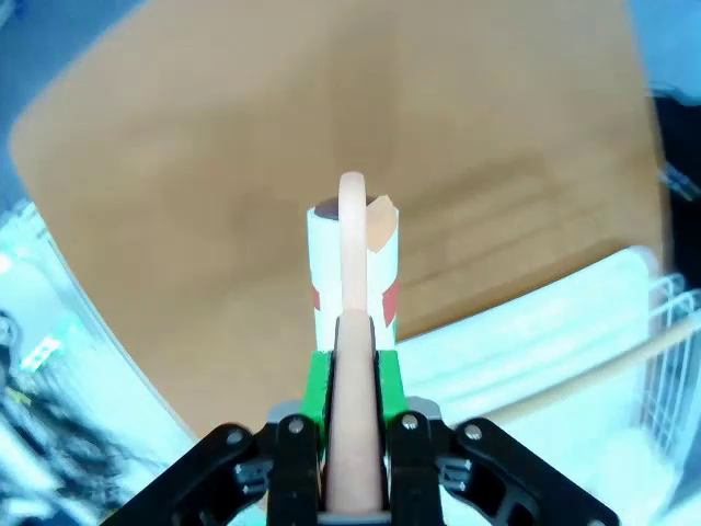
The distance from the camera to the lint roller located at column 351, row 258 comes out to 0.17 m.
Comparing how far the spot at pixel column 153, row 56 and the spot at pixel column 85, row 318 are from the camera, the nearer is the spot at pixel column 153, row 56.
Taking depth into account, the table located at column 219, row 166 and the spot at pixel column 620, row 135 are 0.35 m apart.
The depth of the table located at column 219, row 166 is 0.30 m.
